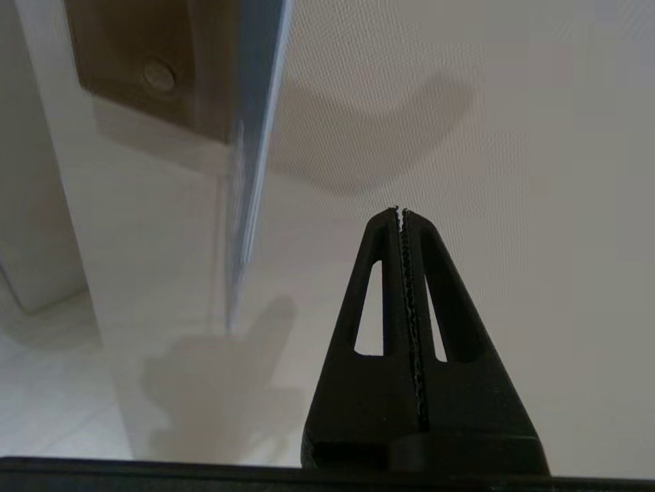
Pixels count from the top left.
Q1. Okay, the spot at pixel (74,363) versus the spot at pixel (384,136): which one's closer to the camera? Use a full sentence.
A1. In this photo, of the spot at pixel (74,363) and the spot at pixel (384,136), the one closer to the camera is the spot at pixel (384,136).

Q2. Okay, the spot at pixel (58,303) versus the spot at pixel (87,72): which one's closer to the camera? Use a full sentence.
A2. In this photo, of the spot at pixel (58,303) and the spot at pixel (87,72), the one closer to the camera is the spot at pixel (87,72).

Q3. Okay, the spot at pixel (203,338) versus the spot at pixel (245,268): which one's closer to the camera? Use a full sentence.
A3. In this photo, of the spot at pixel (203,338) and the spot at pixel (245,268), the one closer to the camera is the spot at pixel (245,268).

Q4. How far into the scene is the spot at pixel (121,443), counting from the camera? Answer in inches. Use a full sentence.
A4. The camera sees the spot at pixel (121,443) at a depth of 33.2in.

